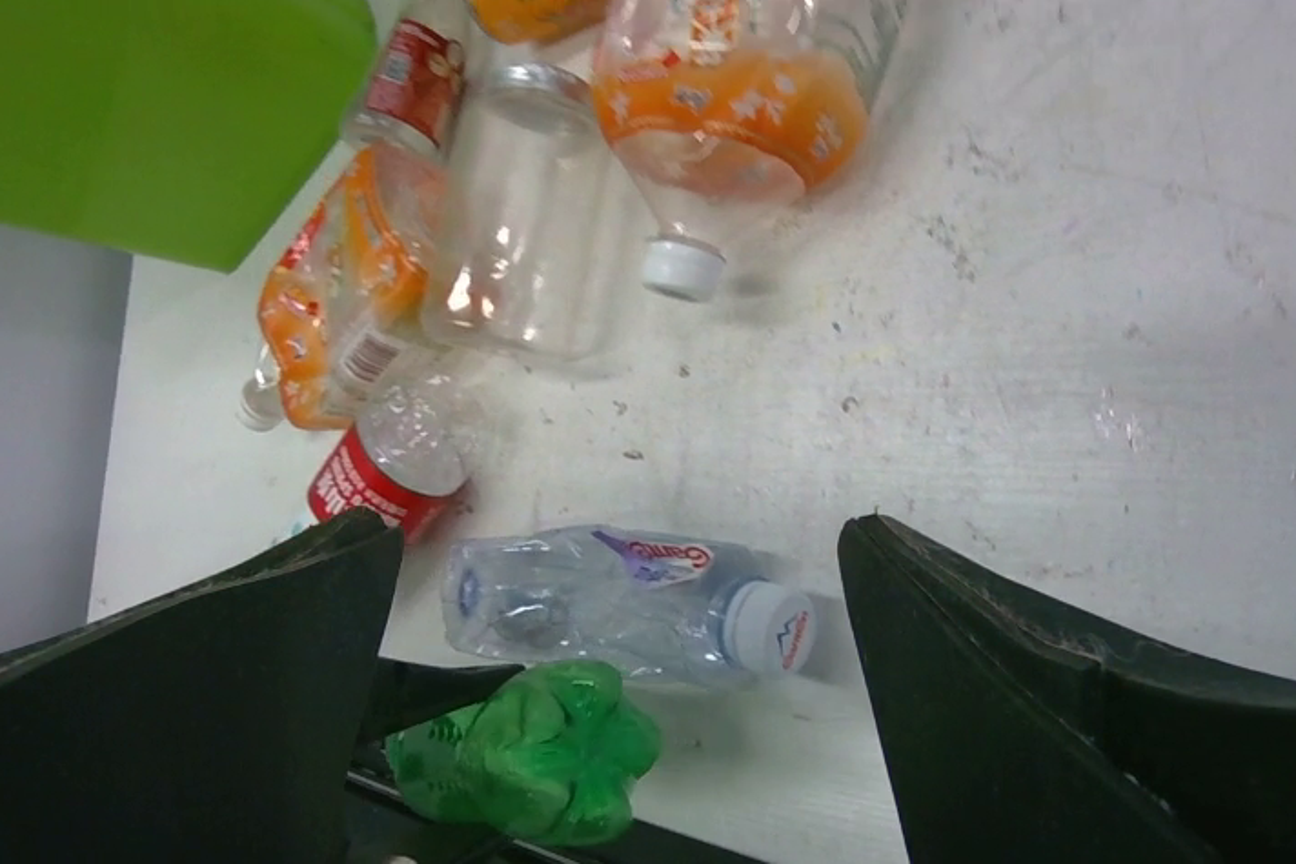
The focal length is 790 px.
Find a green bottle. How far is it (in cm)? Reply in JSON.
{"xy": [526, 763], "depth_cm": 24.4}
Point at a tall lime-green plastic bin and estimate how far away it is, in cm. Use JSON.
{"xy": [104, 117], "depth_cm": 46.2}
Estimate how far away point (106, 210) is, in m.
0.519
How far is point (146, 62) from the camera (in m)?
0.446
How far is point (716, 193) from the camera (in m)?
0.296
